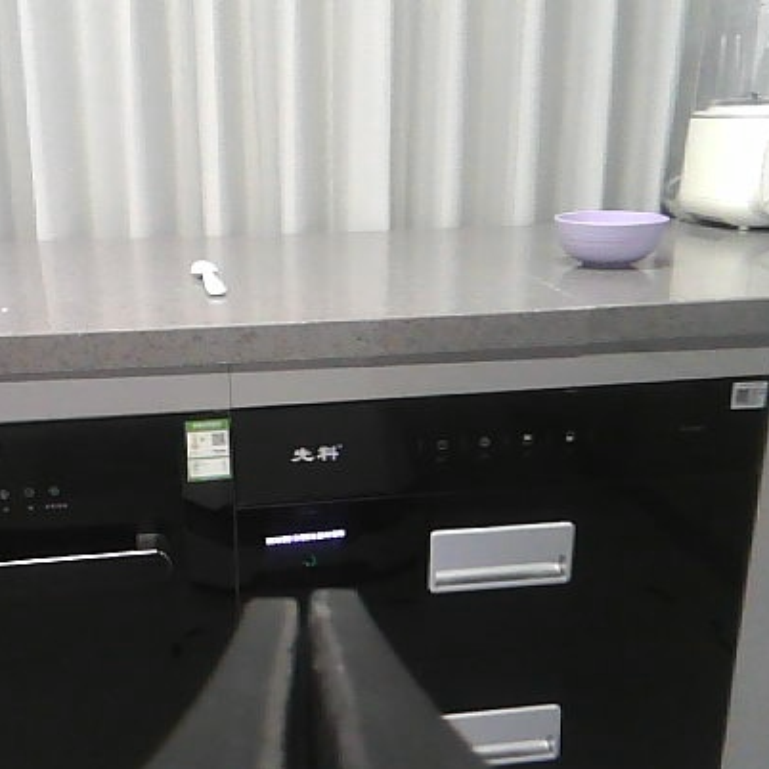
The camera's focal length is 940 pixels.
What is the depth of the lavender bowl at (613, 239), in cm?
106.1
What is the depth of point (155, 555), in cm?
96.1
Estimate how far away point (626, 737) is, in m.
1.145
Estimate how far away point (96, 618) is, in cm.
98.5
